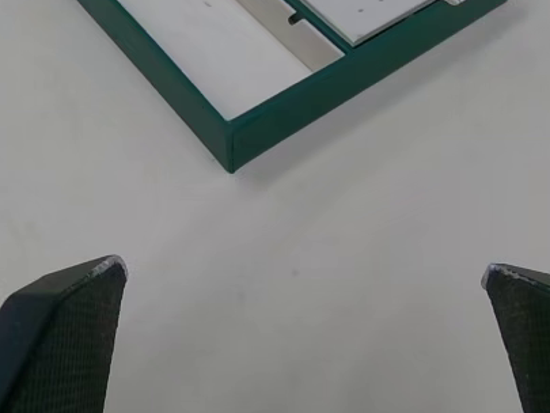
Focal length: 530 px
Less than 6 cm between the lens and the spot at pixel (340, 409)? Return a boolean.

false

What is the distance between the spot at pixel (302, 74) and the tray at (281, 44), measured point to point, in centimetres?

1.7

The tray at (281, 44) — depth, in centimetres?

21.0

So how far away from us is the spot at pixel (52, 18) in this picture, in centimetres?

21.6

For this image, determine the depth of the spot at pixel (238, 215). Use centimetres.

17.5

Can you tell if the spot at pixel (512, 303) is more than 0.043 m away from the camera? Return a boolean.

true

